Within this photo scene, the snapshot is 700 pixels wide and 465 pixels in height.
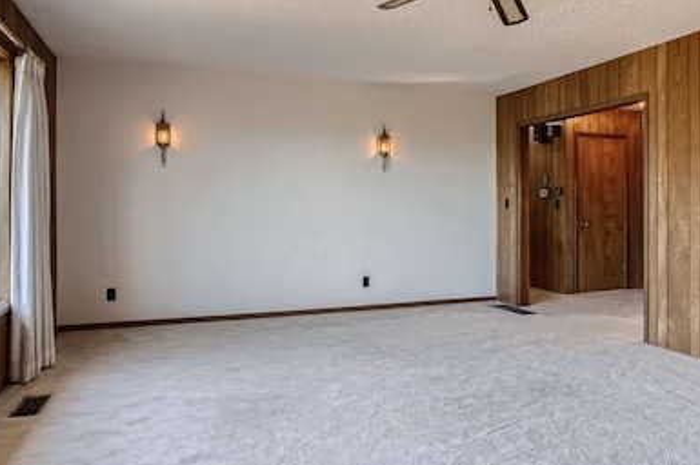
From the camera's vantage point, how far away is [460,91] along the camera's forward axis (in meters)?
6.73

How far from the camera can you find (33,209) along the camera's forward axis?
13.8 ft

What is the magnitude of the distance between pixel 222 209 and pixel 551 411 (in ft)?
13.1

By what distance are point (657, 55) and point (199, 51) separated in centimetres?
394

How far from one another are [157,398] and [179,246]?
2.56 metres

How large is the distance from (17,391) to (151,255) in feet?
7.08

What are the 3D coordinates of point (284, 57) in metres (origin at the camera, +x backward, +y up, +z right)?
(-5.28, 1.60, -0.58)

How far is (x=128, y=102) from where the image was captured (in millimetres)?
5809

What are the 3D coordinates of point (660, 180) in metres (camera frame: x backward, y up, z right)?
(-4.59, 0.44, 2.63)

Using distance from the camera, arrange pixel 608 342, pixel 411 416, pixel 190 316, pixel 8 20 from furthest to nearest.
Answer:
pixel 190 316 > pixel 608 342 > pixel 8 20 > pixel 411 416

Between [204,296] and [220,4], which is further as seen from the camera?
[204,296]

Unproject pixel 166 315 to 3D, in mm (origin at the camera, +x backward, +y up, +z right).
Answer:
(-5984, -809, -1782)

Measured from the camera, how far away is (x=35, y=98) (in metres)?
4.27

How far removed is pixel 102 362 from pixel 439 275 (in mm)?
3697

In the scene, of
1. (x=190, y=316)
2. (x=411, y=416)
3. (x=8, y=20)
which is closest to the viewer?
(x=411, y=416)

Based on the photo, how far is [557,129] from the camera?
7598 mm

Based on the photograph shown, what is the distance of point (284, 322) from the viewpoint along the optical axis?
19.3ft

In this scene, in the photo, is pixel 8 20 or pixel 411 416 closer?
pixel 411 416

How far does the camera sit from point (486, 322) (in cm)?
566

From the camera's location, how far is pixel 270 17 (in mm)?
4122

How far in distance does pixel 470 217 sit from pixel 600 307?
6.03ft

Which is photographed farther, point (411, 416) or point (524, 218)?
point (524, 218)

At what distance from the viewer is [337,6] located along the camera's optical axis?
3.82 meters
